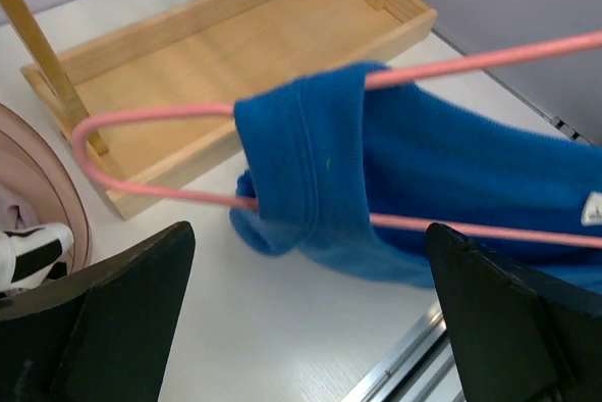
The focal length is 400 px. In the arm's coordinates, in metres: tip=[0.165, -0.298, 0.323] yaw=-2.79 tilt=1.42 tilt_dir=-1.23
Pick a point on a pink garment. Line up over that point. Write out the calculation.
Pink garment: at (12, 214)
Where the gripper would land: (276, 360)
Error right in the picture ~ -0.272 m
Error up in the picture ~ 0.115 m
Picture right, in the arm's axes = (cos(yaw), sin(yaw)) = (cos(-2.79), sin(-2.79)) = (-0.939, -0.344)
Picture up, in the arm's axes = (-sin(yaw), cos(yaw)) = (0.344, -0.939)
Move = error right * picture right + error up * picture up = -0.272 * (-0.939, -0.344) + 0.115 * (0.344, -0.939) = (0.295, -0.014) m
New position = tip + move = (0.165, -0.298) + (0.295, -0.014) = (0.460, -0.312) m
Distance to move = sqrt(0.295**2 + (-0.014)**2) = 0.295 m
Already lined up (within 0.02 m)? 0.295 >= 0.02, so no
